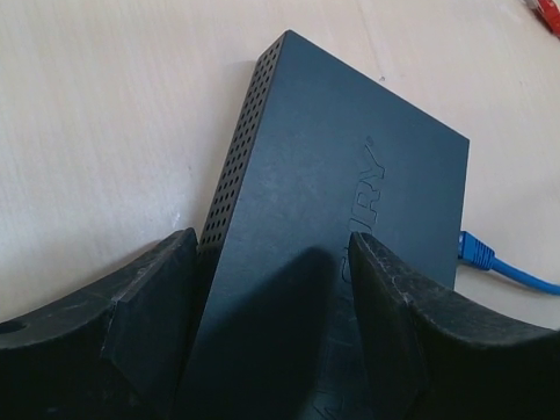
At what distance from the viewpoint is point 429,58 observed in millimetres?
233

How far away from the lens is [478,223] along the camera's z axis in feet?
0.75

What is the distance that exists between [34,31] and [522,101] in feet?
0.85

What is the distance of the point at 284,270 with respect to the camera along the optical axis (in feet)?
0.46

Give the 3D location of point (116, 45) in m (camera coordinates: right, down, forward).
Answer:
(-0.057, -0.057, 0.156)

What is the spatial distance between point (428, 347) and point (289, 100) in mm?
102

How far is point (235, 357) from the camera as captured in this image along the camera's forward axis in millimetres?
128

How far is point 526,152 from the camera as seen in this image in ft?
0.85

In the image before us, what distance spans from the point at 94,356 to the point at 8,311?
7.0 cm

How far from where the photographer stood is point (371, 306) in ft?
0.38

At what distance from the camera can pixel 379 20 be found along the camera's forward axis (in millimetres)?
220

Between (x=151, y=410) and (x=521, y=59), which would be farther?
(x=521, y=59)

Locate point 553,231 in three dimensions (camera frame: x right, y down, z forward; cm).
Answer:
(16.0, 1.2, 25.9)

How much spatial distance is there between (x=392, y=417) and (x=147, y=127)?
0.12 meters

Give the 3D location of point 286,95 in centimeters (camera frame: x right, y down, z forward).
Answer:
(0.2, -3.8, 15.1)

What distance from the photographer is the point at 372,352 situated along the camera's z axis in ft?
0.38

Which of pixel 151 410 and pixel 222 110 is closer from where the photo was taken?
pixel 151 410

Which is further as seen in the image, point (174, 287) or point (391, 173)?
point (391, 173)

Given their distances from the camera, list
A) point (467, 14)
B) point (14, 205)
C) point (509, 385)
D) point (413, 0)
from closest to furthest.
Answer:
point (509, 385) → point (14, 205) → point (413, 0) → point (467, 14)

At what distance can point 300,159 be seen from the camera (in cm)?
14.8

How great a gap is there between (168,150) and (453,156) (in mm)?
113

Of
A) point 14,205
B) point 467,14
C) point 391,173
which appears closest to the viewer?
point 14,205

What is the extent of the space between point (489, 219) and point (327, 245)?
0.13 m
